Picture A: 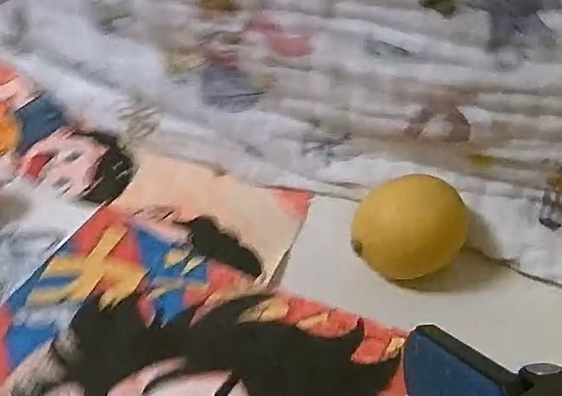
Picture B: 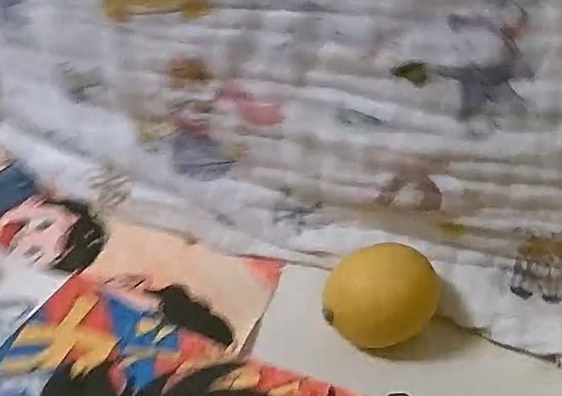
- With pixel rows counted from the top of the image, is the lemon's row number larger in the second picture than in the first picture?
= yes
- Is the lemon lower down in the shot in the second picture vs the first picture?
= yes
